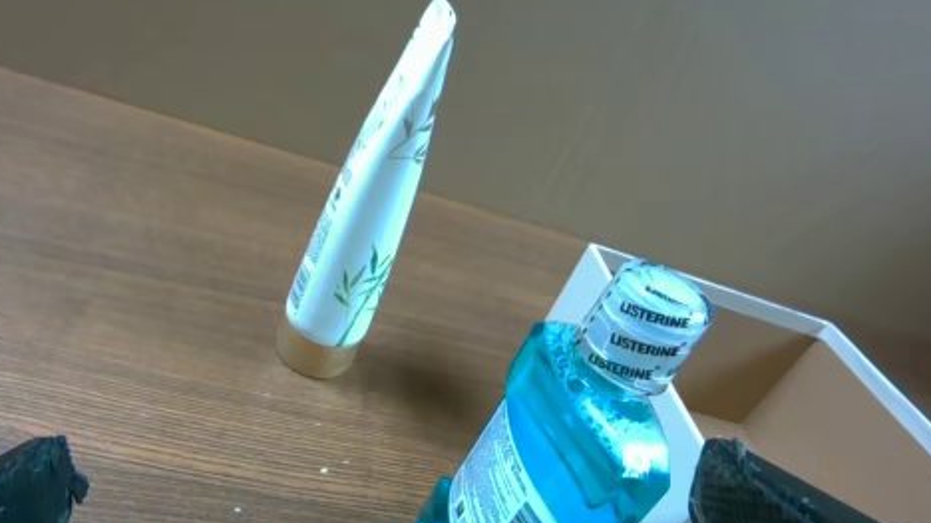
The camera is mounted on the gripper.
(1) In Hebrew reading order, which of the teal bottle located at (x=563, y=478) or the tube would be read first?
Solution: the teal bottle
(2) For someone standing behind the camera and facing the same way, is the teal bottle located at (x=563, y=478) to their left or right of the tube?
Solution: right
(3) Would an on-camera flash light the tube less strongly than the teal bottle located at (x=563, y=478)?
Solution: yes
